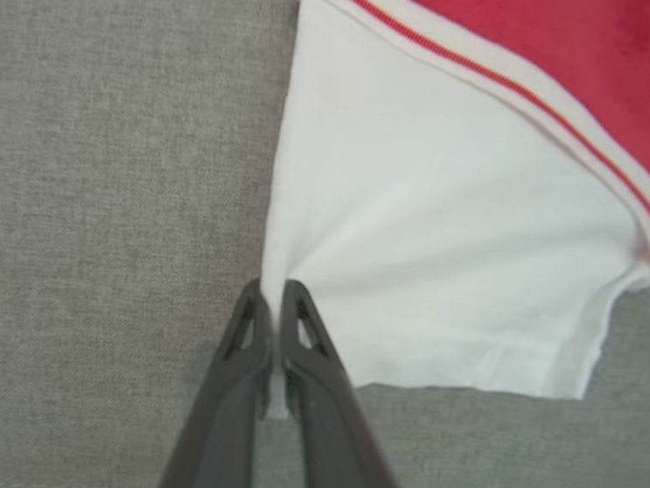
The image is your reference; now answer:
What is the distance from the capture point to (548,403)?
14.7 centimetres

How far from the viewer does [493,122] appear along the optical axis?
0.147m

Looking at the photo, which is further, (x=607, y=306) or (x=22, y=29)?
(x=607, y=306)

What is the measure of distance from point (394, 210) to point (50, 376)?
0.378 ft

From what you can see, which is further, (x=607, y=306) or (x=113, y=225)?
(x=607, y=306)

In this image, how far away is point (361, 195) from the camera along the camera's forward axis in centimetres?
13.4

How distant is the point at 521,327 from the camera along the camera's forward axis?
144 millimetres

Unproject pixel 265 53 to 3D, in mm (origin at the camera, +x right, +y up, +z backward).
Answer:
(-20, 63, -140)

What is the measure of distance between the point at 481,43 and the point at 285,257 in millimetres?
99

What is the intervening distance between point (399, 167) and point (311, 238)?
0.121ft

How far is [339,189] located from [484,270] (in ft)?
0.175

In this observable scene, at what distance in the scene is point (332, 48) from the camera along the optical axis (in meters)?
0.140

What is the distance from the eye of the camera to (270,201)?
0.129 meters

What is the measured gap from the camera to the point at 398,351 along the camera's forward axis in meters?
0.135

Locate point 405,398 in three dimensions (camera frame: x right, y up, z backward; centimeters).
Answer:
(2.6, -5.0, -13.8)

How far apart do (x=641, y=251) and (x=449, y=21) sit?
10.2cm

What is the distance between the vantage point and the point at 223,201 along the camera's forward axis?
0.132 meters

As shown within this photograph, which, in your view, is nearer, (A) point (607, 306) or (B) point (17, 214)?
(B) point (17, 214)

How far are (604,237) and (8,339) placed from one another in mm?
191

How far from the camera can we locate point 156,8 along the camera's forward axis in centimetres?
13.6

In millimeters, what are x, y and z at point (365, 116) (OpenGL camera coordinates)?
(13, 41, -140)
